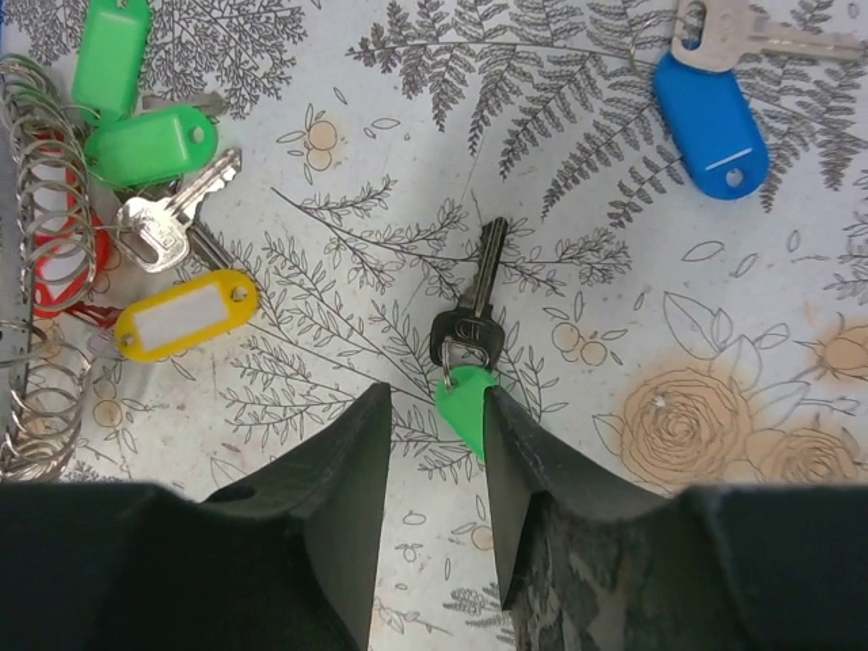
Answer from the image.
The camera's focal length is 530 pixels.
hmm, the key @ (468, 326)... left of my hand or right?
=> Easy: right.
How much does the wrist need to advance for the fingertips to be even with the yellow tag @ (204, 308), in cm?
=> I'd say 4.0cm.
Tell the distance of the fingers tips to the green tag @ (115, 30). Report lengths in cm.
=> It measures 16.5cm.
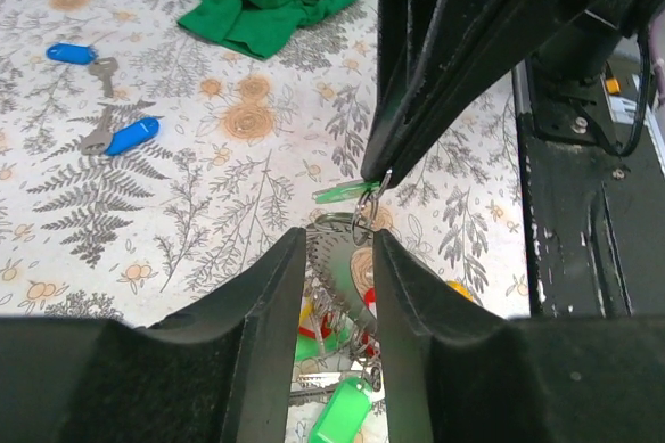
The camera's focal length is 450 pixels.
hmm, the blue-tagged key @ (144, 129)... left of my hand or right?
=> Easy: left.
How much does the wrist need to advance for the fingertips to be even with the blue-tagged key @ (144, 129), in cm?
=> I'd say 18.3cm.
Tell the distance of the fingers tips to the green tag @ (336, 429). Report lengths in cm.
=> It measures 15.2cm.
